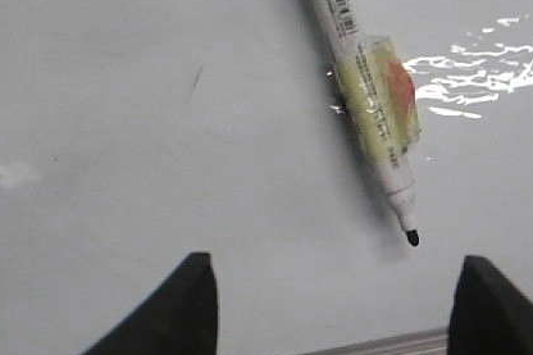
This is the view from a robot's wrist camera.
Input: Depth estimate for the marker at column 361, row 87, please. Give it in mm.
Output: 242
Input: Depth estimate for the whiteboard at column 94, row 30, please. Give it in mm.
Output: 260
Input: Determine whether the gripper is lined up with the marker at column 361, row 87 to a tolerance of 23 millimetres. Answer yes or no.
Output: Yes.
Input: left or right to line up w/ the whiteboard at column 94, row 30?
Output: left
